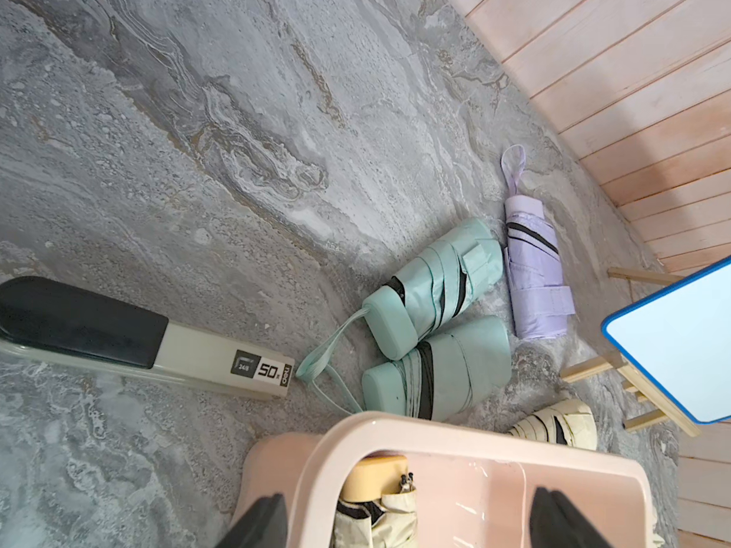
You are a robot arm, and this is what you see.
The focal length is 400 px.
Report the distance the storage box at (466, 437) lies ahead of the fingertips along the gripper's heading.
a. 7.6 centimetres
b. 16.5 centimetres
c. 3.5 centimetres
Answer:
a.
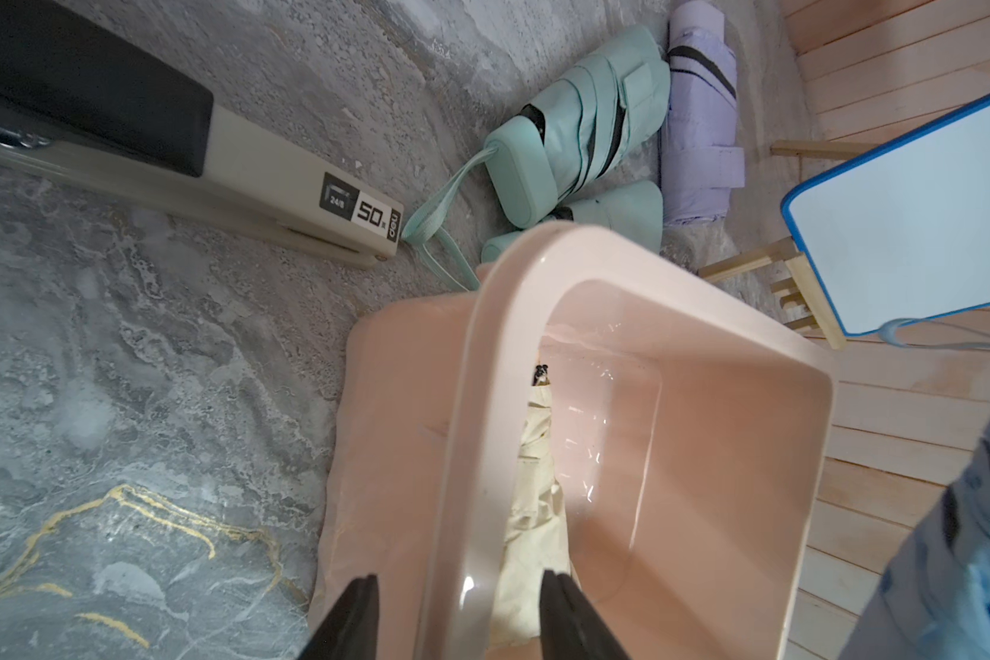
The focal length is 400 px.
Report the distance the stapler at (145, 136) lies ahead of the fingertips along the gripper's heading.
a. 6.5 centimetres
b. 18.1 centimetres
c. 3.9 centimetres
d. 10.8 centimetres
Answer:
a.
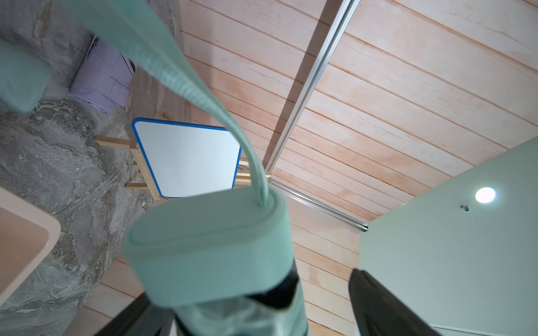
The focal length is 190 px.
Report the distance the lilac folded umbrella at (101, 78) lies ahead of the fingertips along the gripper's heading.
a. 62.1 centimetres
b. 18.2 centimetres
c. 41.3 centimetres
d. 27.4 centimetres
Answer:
d.
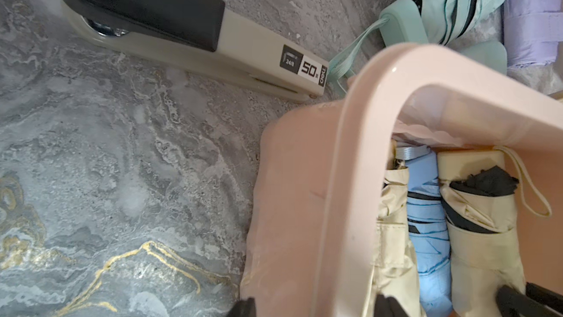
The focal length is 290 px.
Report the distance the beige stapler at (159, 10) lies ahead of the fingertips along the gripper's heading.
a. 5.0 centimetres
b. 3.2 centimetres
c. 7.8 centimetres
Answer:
c.
